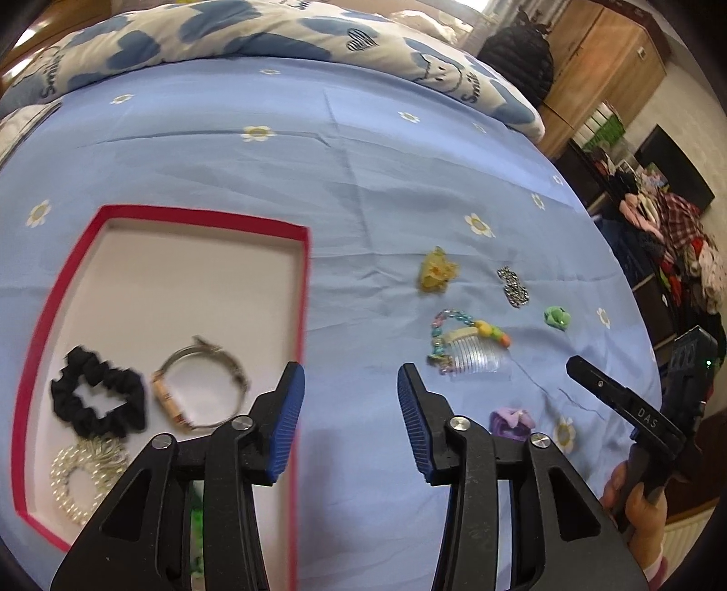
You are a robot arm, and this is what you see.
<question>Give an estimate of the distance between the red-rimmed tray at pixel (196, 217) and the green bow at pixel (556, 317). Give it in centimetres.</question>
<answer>42.0</answer>
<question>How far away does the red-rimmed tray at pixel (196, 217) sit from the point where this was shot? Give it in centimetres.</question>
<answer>20.9</answer>
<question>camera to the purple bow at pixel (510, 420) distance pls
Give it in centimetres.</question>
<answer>19.7</answer>
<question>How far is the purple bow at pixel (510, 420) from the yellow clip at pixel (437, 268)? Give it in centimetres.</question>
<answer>15.6</answer>
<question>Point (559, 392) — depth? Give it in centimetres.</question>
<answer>24.7</answer>
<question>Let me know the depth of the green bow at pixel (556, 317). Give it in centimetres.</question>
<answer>29.2</answer>
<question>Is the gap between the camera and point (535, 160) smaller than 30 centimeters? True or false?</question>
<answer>false</answer>
